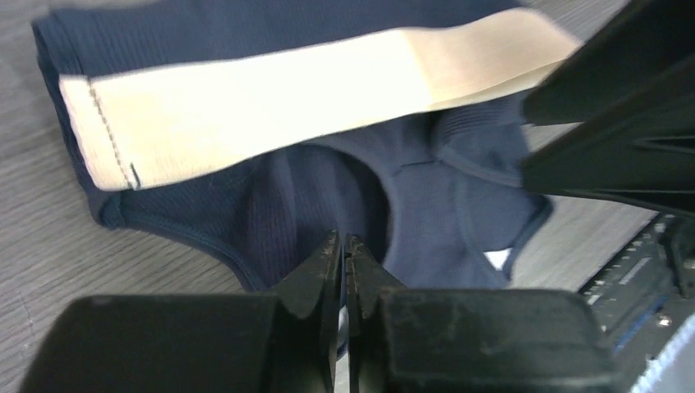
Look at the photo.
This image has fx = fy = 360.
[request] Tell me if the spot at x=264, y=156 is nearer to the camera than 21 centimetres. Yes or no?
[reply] Yes.
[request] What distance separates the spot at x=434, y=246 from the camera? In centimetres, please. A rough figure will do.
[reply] 19 centimetres from the camera.
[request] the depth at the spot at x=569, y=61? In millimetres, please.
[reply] Estimated at 131 millimetres.
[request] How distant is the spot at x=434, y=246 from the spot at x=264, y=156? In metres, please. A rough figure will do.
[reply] It comes to 0.10 metres.
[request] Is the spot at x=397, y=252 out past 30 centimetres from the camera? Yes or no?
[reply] No.
